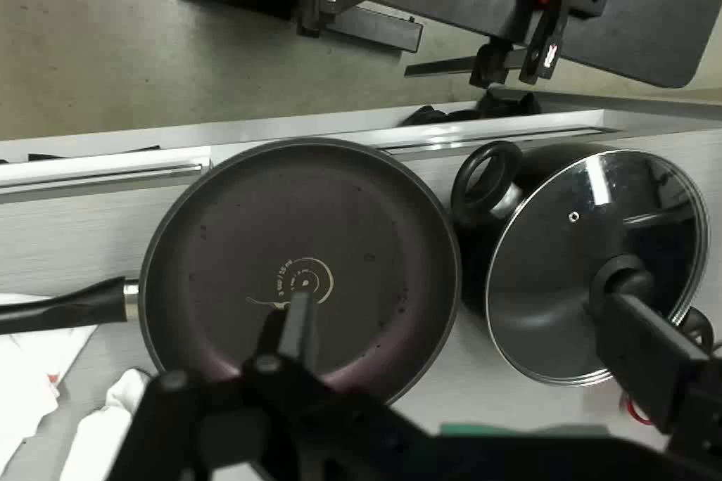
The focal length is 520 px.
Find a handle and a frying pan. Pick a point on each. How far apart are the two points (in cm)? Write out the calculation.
Handle: at (475, 201), depth ≈ 48.8 cm
Frying pan: at (312, 216), depth ≈ 53.6 cm
Offset across the image ≈ 15.8 cm
Depth offset = 53.6 - 48.8 = 4.8 cm
Total distance = √(offset across the image² + depth offset²) = √(15.8² + 4.8²) = 16.5 cm
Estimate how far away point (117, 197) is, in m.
0.489
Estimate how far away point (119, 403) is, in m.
0.528
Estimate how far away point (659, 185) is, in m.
0.503
